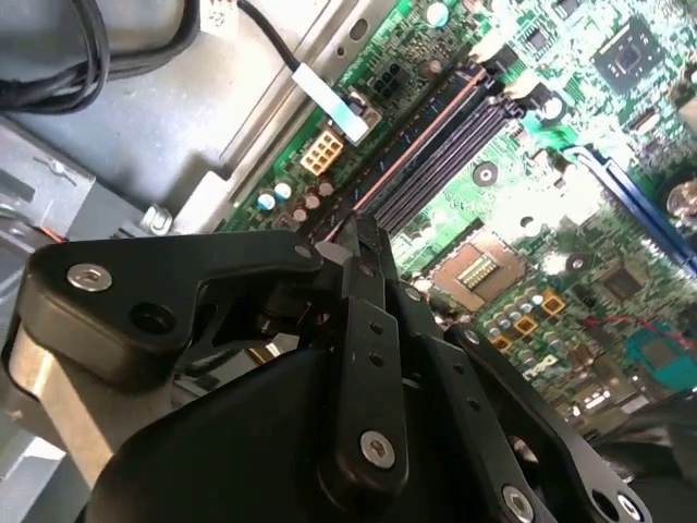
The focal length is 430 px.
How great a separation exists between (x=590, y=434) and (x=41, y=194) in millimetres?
298

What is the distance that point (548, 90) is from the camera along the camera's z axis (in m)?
0.168

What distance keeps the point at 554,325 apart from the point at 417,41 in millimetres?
173

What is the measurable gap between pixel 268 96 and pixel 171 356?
162mm

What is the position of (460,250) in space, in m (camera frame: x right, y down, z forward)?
(0.058, -0.005, 0.222)

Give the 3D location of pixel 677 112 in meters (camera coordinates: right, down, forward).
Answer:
(0.146, -0.065, 0.188)

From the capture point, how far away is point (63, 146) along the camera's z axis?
0.700ft

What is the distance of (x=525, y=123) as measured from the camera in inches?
7.53

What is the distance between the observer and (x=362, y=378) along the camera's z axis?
0.075m

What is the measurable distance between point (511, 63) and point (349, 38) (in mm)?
68

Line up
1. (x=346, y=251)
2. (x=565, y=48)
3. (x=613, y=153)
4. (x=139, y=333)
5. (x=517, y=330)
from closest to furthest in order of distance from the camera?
(x=139, y=333)
(x=346, y=251)
(x=565, y=48)
(x=613, y=153)
(x=517, y=330)

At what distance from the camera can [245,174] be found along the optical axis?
214 millimetres

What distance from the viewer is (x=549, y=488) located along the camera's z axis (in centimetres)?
8.4

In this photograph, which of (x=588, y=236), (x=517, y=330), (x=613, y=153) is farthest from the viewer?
(x=517, y=330)

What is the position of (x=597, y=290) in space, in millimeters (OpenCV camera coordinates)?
(138, 16, 236)

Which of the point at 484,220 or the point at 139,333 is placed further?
the point at 484,220

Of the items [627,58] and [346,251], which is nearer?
[346,251]

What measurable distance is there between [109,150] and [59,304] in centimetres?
18.1

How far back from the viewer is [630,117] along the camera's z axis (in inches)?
7.46

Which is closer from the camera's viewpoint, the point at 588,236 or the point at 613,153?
the point at 613,153

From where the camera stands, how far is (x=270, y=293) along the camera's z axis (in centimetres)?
10.5

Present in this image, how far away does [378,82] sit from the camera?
0.172 metres

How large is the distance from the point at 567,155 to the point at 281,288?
15.6 centimetres
